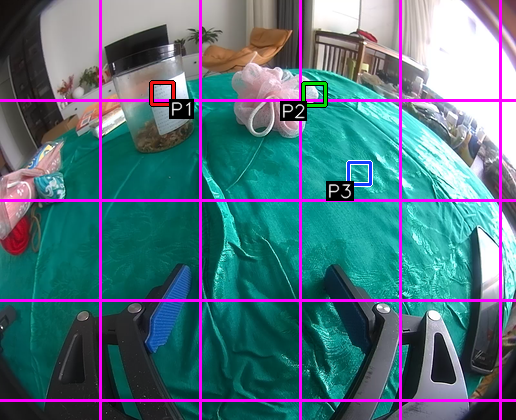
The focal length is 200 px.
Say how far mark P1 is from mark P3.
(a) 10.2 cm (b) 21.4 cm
b
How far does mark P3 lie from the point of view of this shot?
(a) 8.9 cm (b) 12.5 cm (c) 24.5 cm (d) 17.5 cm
d
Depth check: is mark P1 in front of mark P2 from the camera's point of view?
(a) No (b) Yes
b
